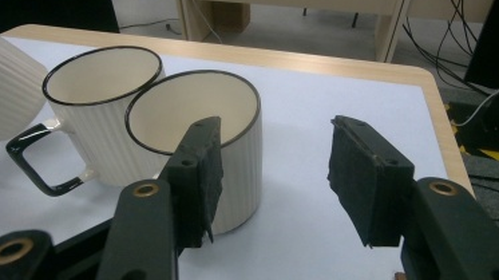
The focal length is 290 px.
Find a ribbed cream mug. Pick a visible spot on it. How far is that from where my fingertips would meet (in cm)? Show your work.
Where the fingertips would meet: pixel (274, 136), depth ~ 11.2 cm
Ribbed cream mug: pixel (92, 85), depth ~ 25.5 cm
Forward = object depth - fingertip depth = 25.5 - 11.2 = 14.3 cm
Right of the fingertips ~ -14.8 cm
Down from the fingertips ~ -3.7 cm
Straight-line distance = sqrt(forward**2 + right**2 + down**2) = sqrt(14.3**2 + (-14.8)**2 + (-3.7)**2) = 20.9 cm
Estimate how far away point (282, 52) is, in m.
0.489
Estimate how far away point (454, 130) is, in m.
1.274
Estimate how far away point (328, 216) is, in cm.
23.1
